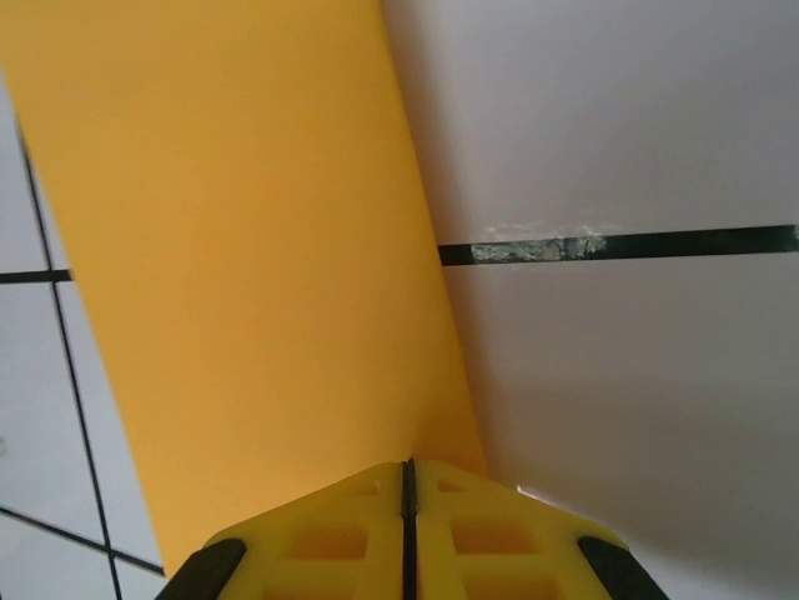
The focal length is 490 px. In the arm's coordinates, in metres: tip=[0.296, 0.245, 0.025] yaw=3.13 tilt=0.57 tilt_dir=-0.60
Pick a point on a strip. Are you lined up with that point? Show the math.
Strip: pixel (775, 238)
Going straight down, the gripper lands at: (439, 457)
Error right in the picture: about 0.054 m
Error up in the picture: about 0.046 m
Picture right, in the arm's axes = (cos(yaw), sin(yaw)) = (cos(3.13), sin(3.13)) = (-1.000, 0.012)
Picture up, in the arm's axes = (-sin(yaw), cos(yaw)) = (-0.012, -1.000)
Move = error right * picture right + error up * picture up = 0.054 * (-1.000, 0.012) + 0.046 * (-0.012, -1.000) = (-0.055, -0.045) m
New position = tip + move = (0.296, 0.245) + (-0.055, -0.045) = (0.241, 0.200) m
Distance to move = sqrt((-0.055)^2 + (-0.045)^2) = 0.071 m
Lined up (within 0.02 m)? 0.071 >= 0.02, so no
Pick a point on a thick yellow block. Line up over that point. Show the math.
Thick yellow block: pixel (220, 144)
Going straight down, the gripper lands at: (439, 457)
Error right in the picture: about -0.042 m
Error up in the picture: about 0.067 m
Picture right, in the arm's axes = (cos(yaw), sin(yaw)) = (cos(3.13), sin(3.13)) = (-1.000, 0.012)
Picture up, in the arm's axes = (-sin(yaw), cos(yaw)) = (-0.012, -1.000)
Move = error right * picture right + error up * picture up = -0.042 * (-1.000, 0.012) + 0.067 * (-0.012, -1.000) = (0.041, -0.068) m
New position = tip + move = (0.296, 0.245) + (0.041, -0.068) = (0.337, 0.177) m
Distance to move = sqrt(0.041^2 + (-0.068)^2) = 0.079 m
Already lined up (within 0.02 m)? 0.079 >= 0.02, so no
